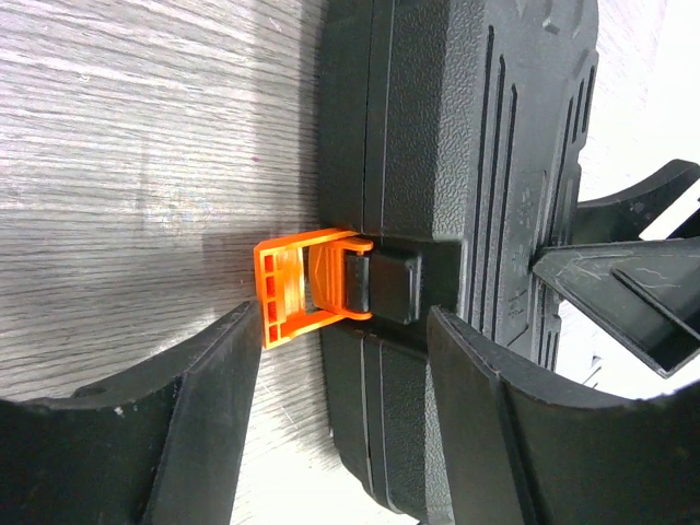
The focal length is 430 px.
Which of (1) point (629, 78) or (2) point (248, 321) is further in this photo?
(1) point (629, 78)

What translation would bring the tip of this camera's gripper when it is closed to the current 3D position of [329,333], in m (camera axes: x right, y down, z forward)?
(-0.007, 0.013, 0.036)

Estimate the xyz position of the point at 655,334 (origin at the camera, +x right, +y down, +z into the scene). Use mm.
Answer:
(144, 33, 201)

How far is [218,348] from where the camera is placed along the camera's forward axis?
10.1 cm

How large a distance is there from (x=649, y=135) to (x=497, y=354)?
0.713 metres

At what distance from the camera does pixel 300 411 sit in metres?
0.197

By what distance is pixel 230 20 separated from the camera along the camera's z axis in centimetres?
13.9

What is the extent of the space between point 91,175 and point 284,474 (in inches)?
5.95

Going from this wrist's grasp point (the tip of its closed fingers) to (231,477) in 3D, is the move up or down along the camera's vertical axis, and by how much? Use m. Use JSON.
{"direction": "down", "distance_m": 0.039}

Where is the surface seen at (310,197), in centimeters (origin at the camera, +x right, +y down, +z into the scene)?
(-1.7, -2.8, 17.7)

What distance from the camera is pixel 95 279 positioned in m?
0.123

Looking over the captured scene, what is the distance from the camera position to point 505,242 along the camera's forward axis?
174 millimetres

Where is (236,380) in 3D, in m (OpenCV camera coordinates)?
(-0.031, 0.031, 0.115)

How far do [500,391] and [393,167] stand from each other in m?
0.087

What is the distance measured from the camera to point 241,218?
155 mm

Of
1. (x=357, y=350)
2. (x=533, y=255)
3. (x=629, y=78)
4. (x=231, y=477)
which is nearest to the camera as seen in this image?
(x=231, y=477)

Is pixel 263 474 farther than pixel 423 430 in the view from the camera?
Yes

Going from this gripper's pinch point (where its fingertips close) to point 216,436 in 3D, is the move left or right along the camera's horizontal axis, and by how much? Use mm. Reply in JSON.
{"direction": "left", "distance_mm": 29}

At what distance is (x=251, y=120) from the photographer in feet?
0.495

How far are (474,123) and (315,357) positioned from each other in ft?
0.399

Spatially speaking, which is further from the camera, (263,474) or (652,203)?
(652,203)

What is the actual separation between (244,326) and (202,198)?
48 mm

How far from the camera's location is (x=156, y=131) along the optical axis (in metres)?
0.128

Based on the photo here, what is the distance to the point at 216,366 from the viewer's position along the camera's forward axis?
0.098m

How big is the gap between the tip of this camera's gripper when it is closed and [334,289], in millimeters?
21

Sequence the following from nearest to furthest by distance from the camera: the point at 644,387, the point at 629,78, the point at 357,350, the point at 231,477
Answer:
the point at 231,477
the point at 357,350
the point at 629,78
the point at 644,387

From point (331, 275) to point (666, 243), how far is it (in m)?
0.150
